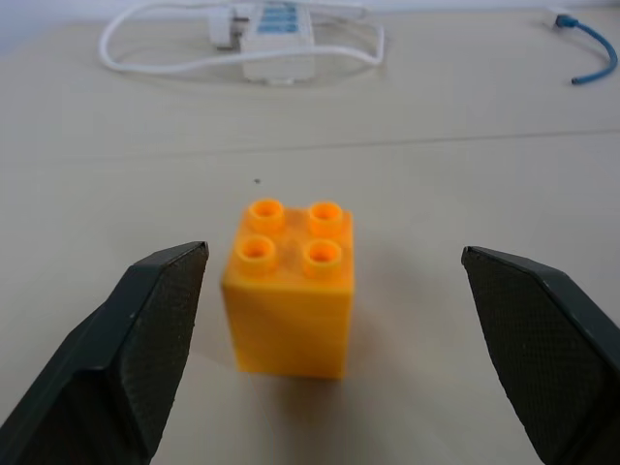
Question: Could you tell me the width of the orange-yellow cube at (287, 280)? Tell me briefly.
Answer: About 3.4 cm.

Question: How long is the orange-yellow cube at (287, 280), as best you can tell? Tell me briefly.
Answer: close to 5.2 cm

Question: distance from camera to the orange-yellow cube at (287, 280)? Tell me briefly.
Answer: Somewhere near 9.9 cm.

